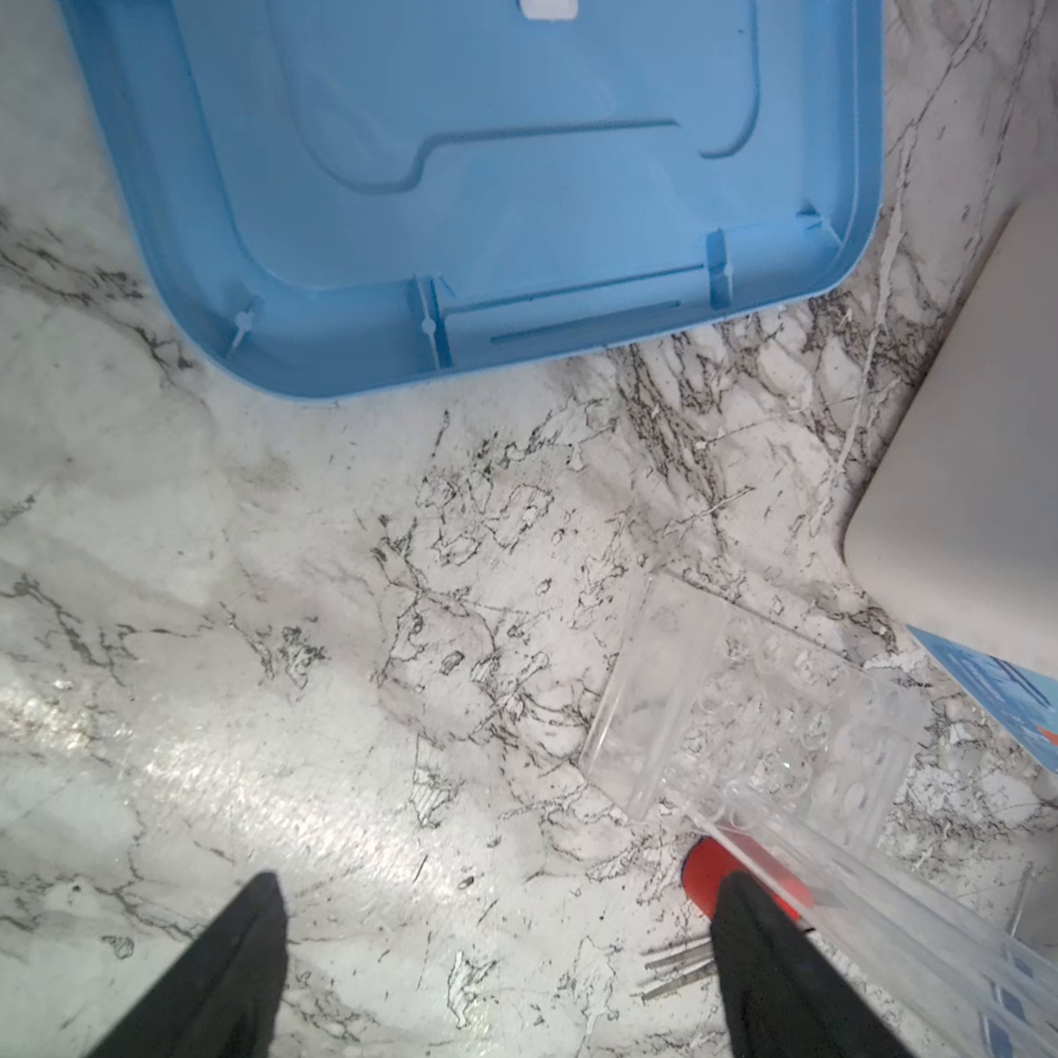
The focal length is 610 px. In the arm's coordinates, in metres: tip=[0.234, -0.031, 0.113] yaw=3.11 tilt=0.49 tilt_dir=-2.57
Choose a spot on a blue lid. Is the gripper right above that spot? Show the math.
Blue lid: pixel (431, 188)
Going straight down, the gripper lands at: (347, 670)
Gap right in the image ≈ 0.028 m
Gap up in the image ≈ 0.130 m
Image right, in the arm's axes = (cos(yaw), sin(yaw)) = (cos(3.11), sin(3.11)) = (-1.000, 0.032)
Image up, in the arm's axes = (-sin(yaw), cos(yaw)) = (-0.032, -1.000)
Move = gap right × image right + gap up × image up = 0.028 × (-1.000, 0.032) + 0.130 × (-0.032, -1.000) = (-0.032, -0.129) m
Goal = tip + move = (0.234, -0.031) + (-0.032, -0.129) = (0.202, -0.160) m
Distance to move = √((-0.032)² + (-0.129)²) = 0.133 m
Lined up (within 0.02 m)? 0.133 ≥ 0.02, so no
